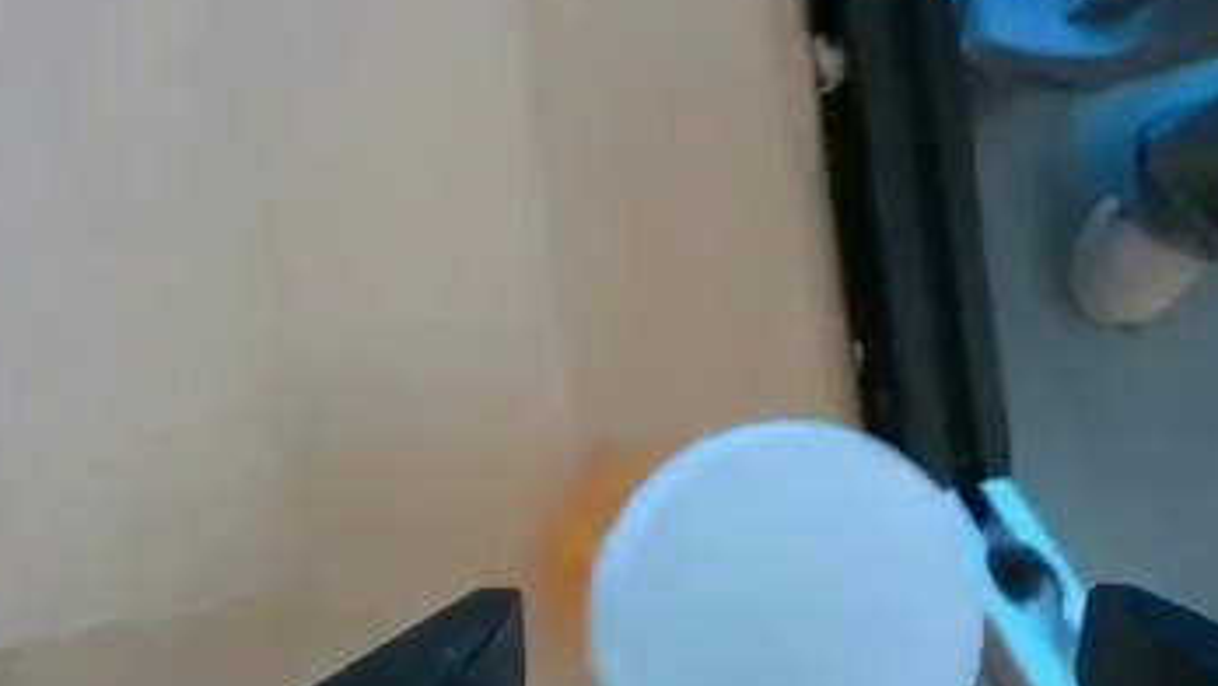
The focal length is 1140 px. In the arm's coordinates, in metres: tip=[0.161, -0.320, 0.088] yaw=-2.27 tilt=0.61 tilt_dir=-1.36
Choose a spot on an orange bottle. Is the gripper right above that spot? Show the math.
Orange bottle: pixel (778, 621)
Spot straight below the gripper: (739, 642)
Gap right in the image: about 0.004 m
Gap up in the image: about 0.002 m
Image right, in the arm's axes = (cos(yaw), sin(yaw)) = (cos(-2.27), sin(-2.27)) = (-0.644, -0.765)
Image up, in the arm's axes = (-sin(yaw), cos(yaw)) = (0.765, -0.644)
Move = gap right * image right + gap up * image up = 0.004 * (-0.644, -0.765) + 0.002 * (0.765, -0.644) = (-0.001, -0.004) m
New position = tip + move = (0.161, -0.320) + (-0.001, -0.004) = (0.160, -0.324) m
Length of the move = sqrt((-0.001)^2 + (-0.004)^2) = 0.004 m
Lined up (within 0.02 m)? 0.004 < 0.02, so yes
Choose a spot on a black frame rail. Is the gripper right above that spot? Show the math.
Black frame rail: pixel (904, 334)
Spot straight below the gripper: (739, 642)
Gap right in the image: about 0.059 m
Gap up in the image: about 0.050 m
Image right, in the arm's axes = (cos(yaw), sin(yaw)) = (cos(-2.27), sin(-2.27)) = (-0.644, -0.765)
Image up, in the arm's axes = (-sin(yaw), cos(yaw)) = (0.765, -0.644)
Move = gap right * image right + gap up * image up = 0.059 * (-0.644, -0.765) + 0.050 * (0.765, -0.644) = (0.000, -0.077) m
New position = tip + move = (0.161, -0.320) + (0.000, -0.077) = (0.161, -0.397) m
Length of the move = sqrt(0.000^2 + (-0.077)^2) = 0.077 m
Lined up (within 0.02 m)? 0.077 >= 0.02, so no
